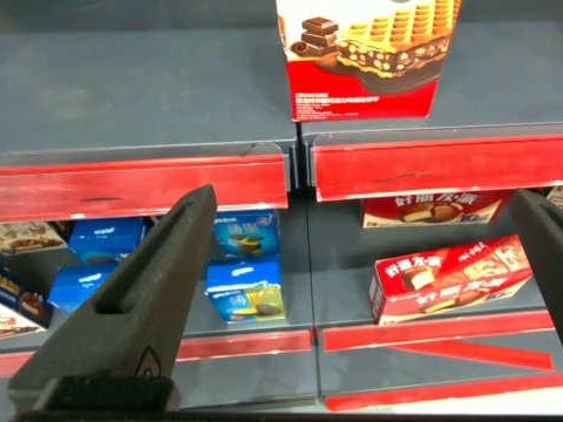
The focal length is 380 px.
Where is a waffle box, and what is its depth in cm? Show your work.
Pixel: (367, 47)
Endpoints: (287, 60), (442, 60)
Size in the image = 442 - 287 = 155 px
Physical size: about 9.3 cm
Depth = focal length * physical size / size in the image = 380 * 9.3 / 155 = 22.8 cm
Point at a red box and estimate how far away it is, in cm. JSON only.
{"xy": [459, 206], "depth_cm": 65.1}
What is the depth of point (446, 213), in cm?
66.3
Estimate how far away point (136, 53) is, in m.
0.321
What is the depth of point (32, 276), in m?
0.585
